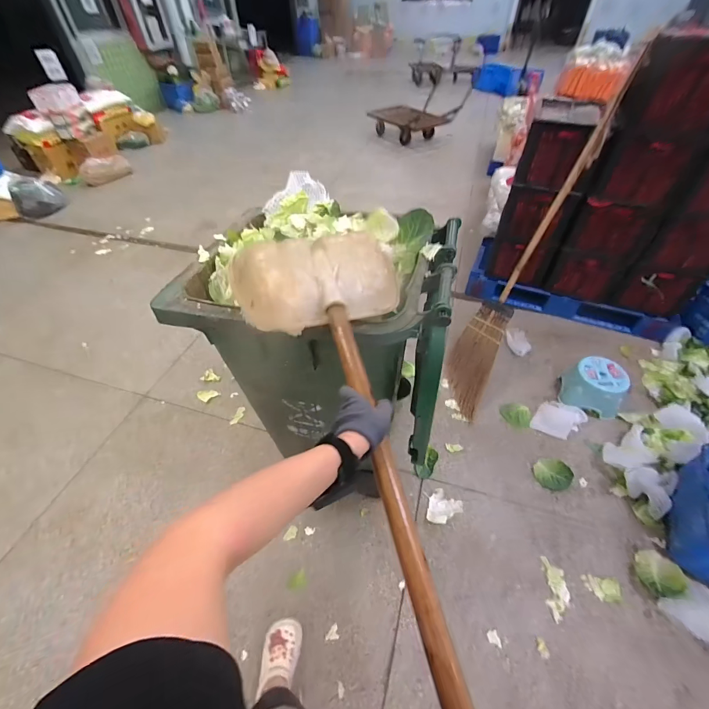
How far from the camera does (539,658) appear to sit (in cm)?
108.8

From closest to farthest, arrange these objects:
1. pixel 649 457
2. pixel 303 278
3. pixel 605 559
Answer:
pixel 303 278 → pixel 605 559 → pixel 649 457

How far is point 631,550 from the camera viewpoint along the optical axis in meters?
1.328

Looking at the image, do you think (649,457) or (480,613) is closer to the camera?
(480,613)

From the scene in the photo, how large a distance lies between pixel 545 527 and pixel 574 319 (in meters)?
1.345

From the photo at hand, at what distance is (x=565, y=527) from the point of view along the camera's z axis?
1377 mm

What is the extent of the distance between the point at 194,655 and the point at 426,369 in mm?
646

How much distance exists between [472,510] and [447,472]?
17.9 cm

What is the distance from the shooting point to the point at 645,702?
3.358 ft

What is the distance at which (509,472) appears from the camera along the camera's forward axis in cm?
151.2

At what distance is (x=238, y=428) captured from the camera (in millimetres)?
1651

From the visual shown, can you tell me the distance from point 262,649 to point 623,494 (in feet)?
5.149

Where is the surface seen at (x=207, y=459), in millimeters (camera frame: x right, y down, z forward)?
(-696, 498, 1554)

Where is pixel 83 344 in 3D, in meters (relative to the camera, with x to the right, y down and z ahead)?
(-1.622, -0.061, 1.974)

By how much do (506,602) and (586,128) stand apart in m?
1.897

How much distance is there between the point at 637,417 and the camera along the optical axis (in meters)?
1.675

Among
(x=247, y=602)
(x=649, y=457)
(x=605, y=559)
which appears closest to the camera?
(x=247, y=602)

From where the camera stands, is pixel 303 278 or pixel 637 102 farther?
pixel 637 102

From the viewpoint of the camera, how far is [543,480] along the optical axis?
4.929ft

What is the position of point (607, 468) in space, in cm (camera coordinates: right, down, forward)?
(116.2, 52.1, 151.1)

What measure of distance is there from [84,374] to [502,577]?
2250mm

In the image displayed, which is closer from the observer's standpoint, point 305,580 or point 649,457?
point 305,580

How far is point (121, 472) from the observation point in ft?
4.813
